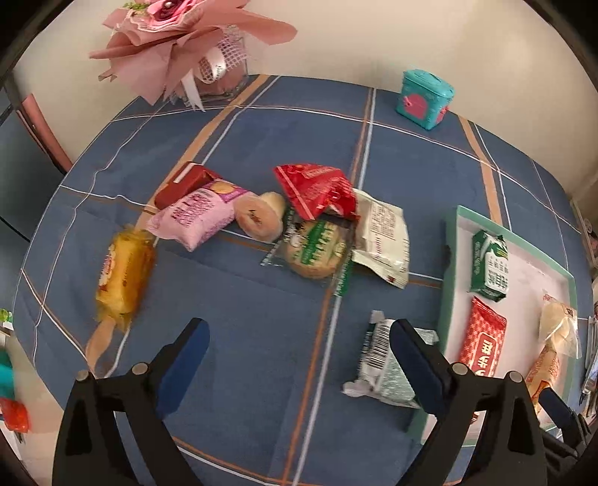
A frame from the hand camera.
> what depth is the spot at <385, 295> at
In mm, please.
193 mm
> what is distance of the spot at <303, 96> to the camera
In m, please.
0.331 m
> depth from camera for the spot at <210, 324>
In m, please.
0.185 m
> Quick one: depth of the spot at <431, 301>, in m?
0.188 m
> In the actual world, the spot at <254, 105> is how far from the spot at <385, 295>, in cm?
35.2 cm
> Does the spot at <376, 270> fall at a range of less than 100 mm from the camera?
No
